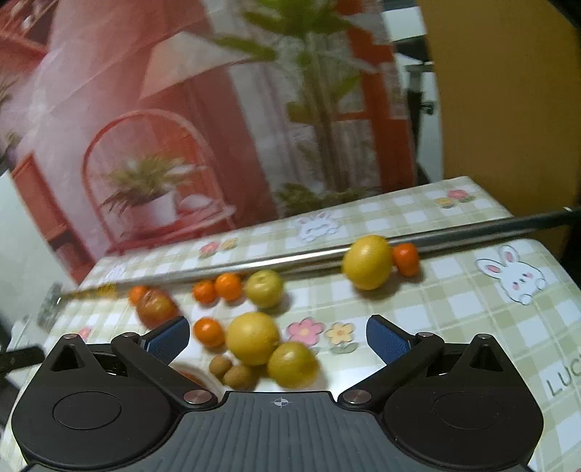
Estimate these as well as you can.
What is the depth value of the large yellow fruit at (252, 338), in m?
0.254 metres.
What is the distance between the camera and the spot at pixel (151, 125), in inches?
22.5 inches.
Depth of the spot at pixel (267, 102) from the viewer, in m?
0.561 metres.
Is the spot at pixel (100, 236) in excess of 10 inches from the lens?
Yes.
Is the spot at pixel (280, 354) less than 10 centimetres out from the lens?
No.
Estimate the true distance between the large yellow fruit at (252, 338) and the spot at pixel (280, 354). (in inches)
1.4 inches.
